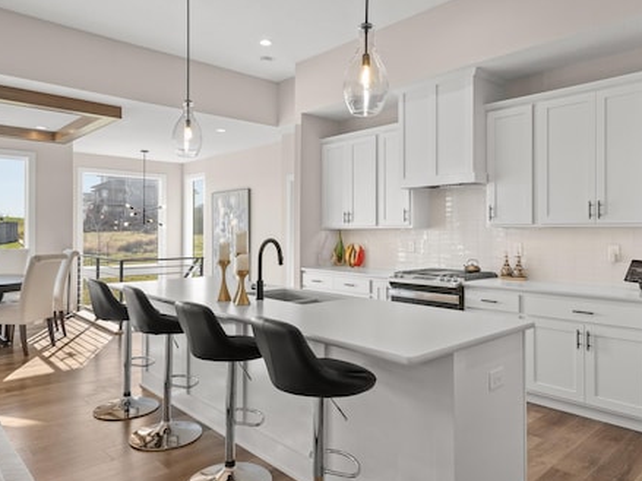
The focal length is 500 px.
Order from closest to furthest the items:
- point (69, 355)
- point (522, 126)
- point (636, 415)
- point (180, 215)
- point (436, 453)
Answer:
point (436, 453)
point (636, 415)
point (522, 126)
point (69, 355)
point (180, 215)

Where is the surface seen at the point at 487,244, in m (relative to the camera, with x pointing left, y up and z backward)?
(-1.53, -0.04, -4.53)

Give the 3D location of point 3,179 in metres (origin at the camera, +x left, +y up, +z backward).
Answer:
(4.43, 0.87, -7.20)

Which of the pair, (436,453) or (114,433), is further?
(114,433)

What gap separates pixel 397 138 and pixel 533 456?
3.14m

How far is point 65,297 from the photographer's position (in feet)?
22.0

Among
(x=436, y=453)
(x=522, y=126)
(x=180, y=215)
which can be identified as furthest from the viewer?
(x=180, y=215)

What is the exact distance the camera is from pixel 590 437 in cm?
310

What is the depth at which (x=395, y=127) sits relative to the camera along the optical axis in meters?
4.96

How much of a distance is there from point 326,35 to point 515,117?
202 cm

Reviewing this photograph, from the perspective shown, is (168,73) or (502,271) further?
(168,73)

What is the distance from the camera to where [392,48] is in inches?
181

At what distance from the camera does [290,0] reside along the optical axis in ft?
13.6

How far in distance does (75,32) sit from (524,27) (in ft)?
13.1

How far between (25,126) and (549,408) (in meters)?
6.70

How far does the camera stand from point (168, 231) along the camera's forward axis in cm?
991

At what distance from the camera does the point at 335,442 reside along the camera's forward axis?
2.42 meters

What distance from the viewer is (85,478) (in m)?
2.73

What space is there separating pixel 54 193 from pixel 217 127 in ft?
9.27

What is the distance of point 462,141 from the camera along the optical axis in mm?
4181

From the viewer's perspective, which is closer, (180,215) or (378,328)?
(378,328)

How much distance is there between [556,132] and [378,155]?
1.88 metres

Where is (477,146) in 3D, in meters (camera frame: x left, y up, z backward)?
(-1.31, 0.78, -4.12)
